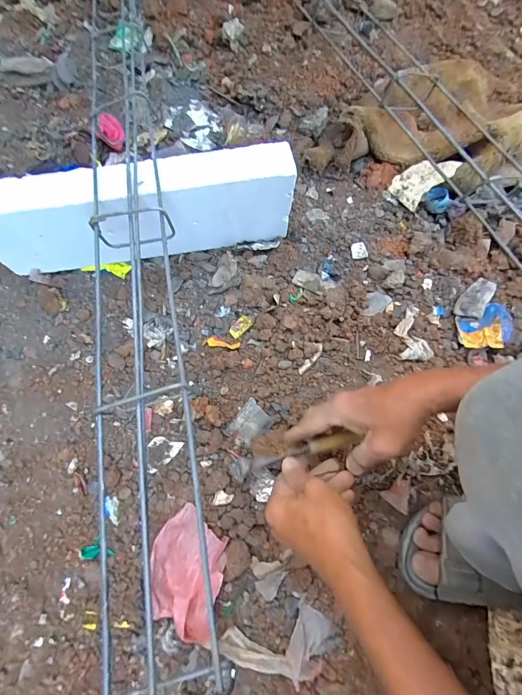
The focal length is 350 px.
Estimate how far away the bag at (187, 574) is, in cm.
52.5
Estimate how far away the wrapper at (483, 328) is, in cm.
66.2
